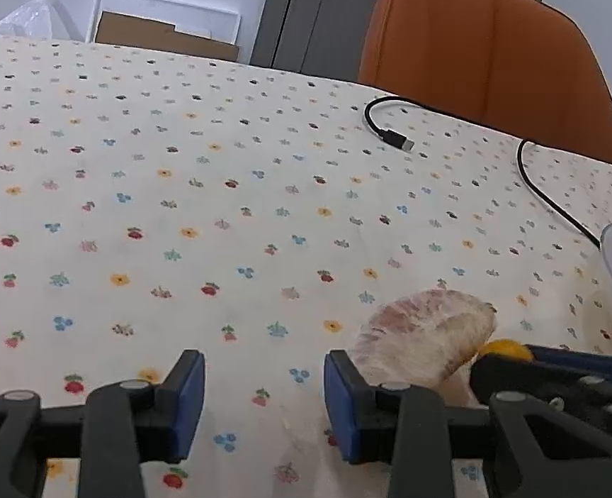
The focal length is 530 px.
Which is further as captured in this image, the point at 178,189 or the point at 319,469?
the point at 178,189

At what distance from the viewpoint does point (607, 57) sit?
121.9 centimetres

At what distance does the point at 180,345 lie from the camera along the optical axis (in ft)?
0.603

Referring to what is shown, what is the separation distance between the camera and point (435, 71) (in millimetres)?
574

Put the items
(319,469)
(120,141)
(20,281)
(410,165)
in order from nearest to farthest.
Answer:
(319,469), (20,281), (120,141), (410,165)

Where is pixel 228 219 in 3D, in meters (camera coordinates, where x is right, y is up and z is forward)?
(-0.038, 0.014, 0.256)

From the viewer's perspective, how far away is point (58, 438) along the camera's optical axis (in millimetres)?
85

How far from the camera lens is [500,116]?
0.679m

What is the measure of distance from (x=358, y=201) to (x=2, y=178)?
195 mm

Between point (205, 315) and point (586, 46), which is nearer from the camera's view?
point (205, 315)

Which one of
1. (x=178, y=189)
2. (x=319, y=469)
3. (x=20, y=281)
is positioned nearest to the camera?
(x=319, y=469)

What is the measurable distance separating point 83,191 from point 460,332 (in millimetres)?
182

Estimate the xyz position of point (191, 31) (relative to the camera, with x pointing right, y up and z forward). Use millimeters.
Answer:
(-344, 667, 1494)

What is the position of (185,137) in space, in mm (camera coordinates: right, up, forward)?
(-73, 68, 312)

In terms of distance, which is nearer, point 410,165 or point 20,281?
point 20,281

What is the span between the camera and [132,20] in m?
1.416

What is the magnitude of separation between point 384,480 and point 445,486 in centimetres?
10.2

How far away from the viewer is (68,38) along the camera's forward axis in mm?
1360

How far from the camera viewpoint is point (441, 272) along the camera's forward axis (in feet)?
0.884

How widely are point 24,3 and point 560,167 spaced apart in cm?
161.7

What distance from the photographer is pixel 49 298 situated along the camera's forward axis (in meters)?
0.180

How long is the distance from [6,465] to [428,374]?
0.132 meters

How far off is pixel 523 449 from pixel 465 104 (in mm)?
624
